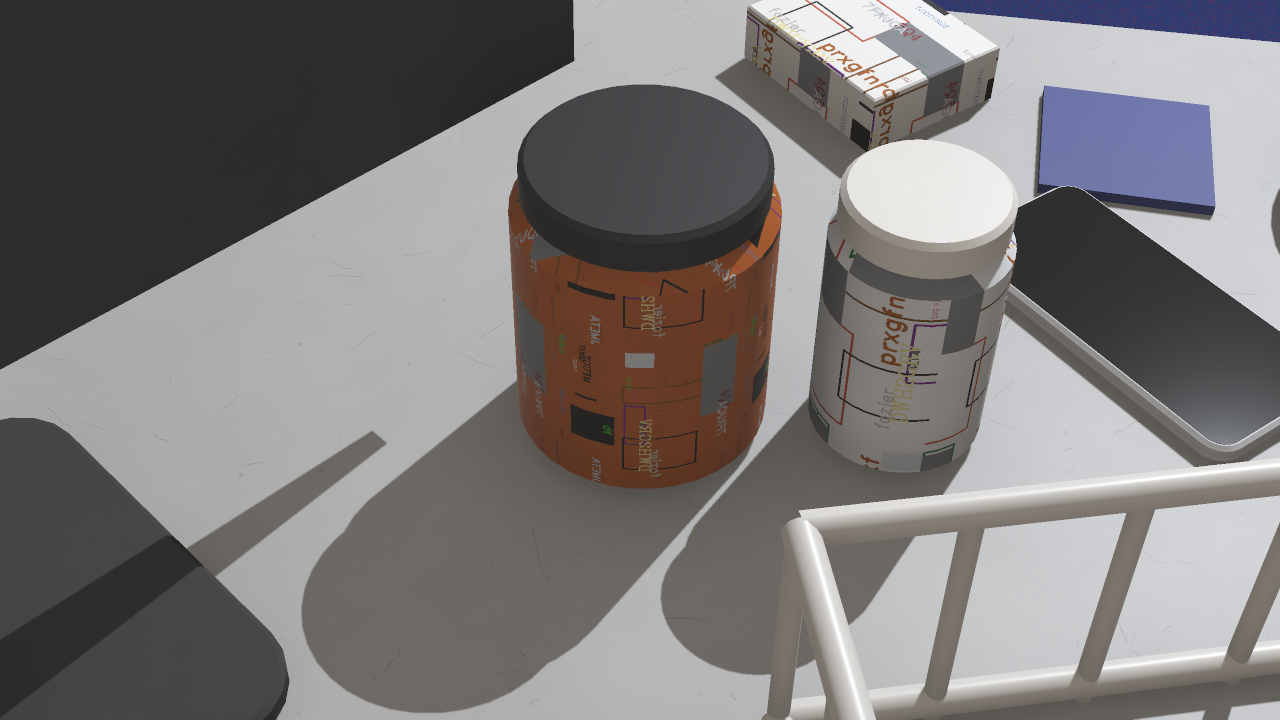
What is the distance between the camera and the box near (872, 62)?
73.7 centimeters

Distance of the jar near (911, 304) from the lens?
54.4 centimeters

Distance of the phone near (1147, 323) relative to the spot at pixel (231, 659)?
35.4 centimeters

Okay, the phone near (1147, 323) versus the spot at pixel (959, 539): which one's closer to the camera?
the spot at pixel (959, 539)

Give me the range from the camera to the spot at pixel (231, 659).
53.4 centimeters

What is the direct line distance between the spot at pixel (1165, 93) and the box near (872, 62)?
14.0 centimeters

